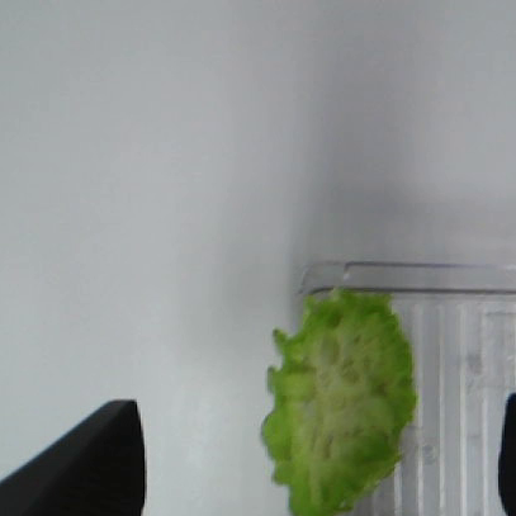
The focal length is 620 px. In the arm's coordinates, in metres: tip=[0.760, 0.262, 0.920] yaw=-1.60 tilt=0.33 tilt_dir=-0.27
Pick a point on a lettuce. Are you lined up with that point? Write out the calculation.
Lettuce: pixel (341, 387)
Where the gripper would land: (289, 347)
Gap right in the picture: about 0.026 m
Gap up in the picture: about -0.024 m
Picture right, in the arm's axes = (cos(yaw), sin(yaw)) = (cos(-1.60), sin(-1.60)) = (-0.029, -1.000)
Picture up, in the arm's axes = (-sin(yaw), cos(yaw)) = (1.000, -0.029)
Move = gap right * picture right + gap up * picture up = 0.026 * (-0.029, -1.000) + (-0.024) * (1.000, -0.029) = (-0.025, -0.025) m
Goal = tip + move = (0.760, 0.262) + (-0.025, -0.025) = (0.735, 0.237) m
Length of the move = sqrt((-0.025)^2 + (-0.025)^2) = 0.035 m
Lined up (within 0.02 m)? 0.035 >= 0.02, so no
